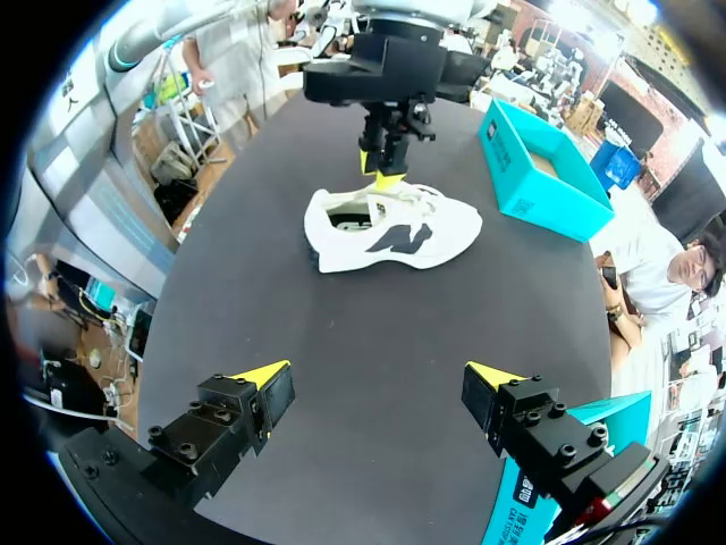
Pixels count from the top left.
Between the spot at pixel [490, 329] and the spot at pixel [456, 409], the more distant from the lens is the spot at pixel [490, 329].
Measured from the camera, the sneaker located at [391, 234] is 315mm away.
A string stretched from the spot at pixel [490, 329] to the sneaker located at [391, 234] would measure 218mm.
